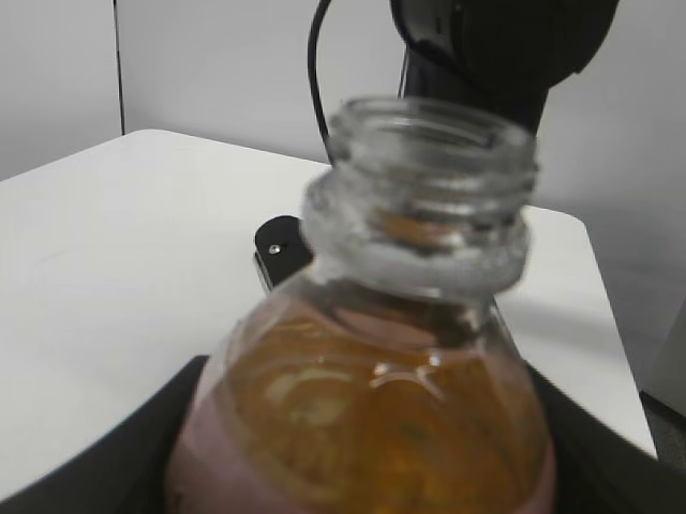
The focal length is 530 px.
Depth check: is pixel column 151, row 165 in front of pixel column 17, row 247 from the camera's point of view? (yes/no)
No
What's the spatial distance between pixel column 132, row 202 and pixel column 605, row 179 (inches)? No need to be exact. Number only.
20
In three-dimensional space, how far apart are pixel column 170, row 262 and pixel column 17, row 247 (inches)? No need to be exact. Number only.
5
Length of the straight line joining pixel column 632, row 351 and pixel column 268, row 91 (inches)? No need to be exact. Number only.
23
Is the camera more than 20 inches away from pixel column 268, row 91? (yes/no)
Yes
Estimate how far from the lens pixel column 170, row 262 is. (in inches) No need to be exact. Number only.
17
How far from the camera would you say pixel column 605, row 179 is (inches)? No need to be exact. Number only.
24
